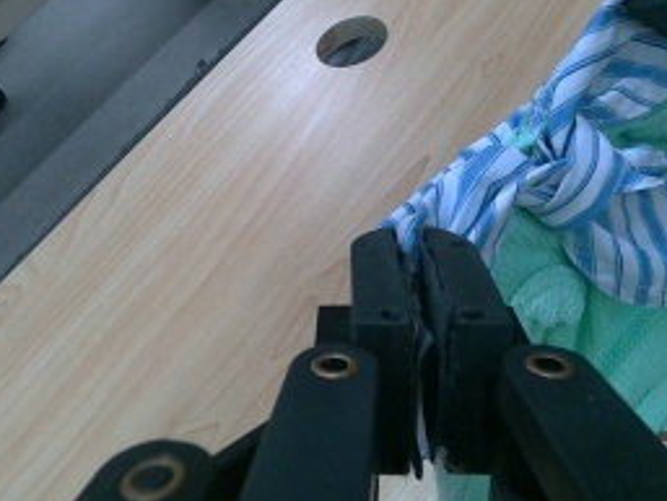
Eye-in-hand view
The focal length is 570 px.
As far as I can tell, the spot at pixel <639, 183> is 11.9 cm from the camera.
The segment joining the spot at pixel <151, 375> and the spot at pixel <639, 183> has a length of 23.7 cm.
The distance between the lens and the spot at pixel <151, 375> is 28.1 cm.
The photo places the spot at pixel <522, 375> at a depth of 6.7 cm.
